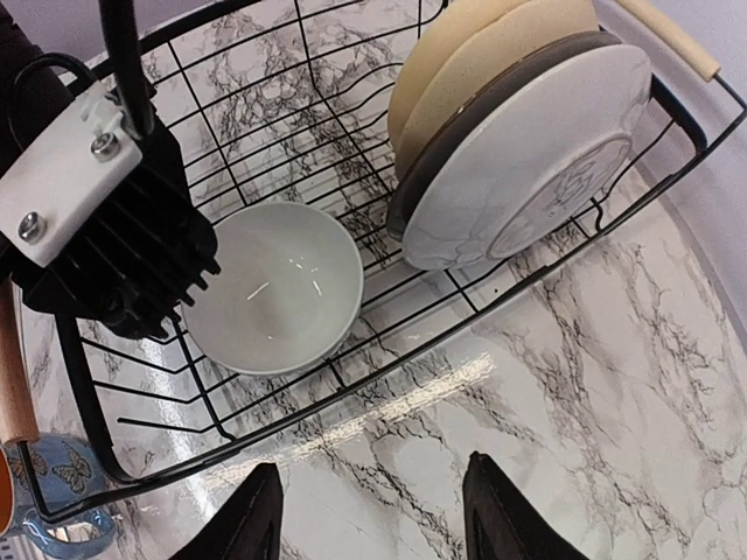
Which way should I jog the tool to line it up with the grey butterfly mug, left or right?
My answer: left.

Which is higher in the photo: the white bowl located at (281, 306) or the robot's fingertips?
The white bowl located at (281, 306) is higher in the photo.

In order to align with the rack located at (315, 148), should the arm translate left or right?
left

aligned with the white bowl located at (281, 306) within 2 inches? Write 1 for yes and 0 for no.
0

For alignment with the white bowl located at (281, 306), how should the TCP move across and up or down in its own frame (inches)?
It's 2.4 inches left and 2.2 inches down.

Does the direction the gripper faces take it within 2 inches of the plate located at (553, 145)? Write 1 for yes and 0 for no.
0

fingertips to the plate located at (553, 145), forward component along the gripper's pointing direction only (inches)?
Approximately 4.7 inches.

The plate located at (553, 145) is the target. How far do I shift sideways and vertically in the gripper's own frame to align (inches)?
Move the gripper 3.5 inches right and 2.7 inches up.

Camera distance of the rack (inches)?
That's 15.4 inches.

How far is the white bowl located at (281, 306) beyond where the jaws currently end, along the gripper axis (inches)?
Estimated 7.1 inches.

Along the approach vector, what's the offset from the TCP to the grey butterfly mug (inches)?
Around 3.0 inches forward.

